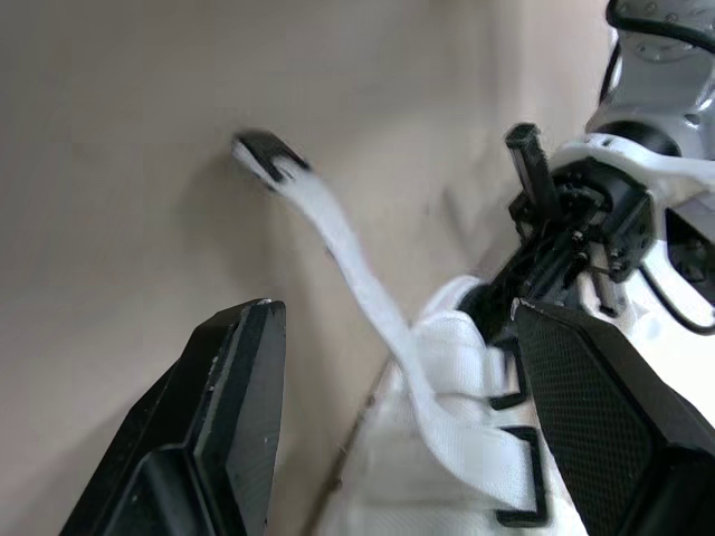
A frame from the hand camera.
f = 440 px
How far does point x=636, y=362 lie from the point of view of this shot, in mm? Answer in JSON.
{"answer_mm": 70}

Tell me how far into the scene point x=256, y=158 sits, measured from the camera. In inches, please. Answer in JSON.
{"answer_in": 4.6}

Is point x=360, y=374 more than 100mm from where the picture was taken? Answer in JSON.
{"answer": true}

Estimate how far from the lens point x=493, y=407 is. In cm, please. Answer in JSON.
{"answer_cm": 16.0}

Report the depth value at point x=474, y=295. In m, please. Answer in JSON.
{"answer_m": 0.212}

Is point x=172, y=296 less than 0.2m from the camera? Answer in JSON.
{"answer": true}

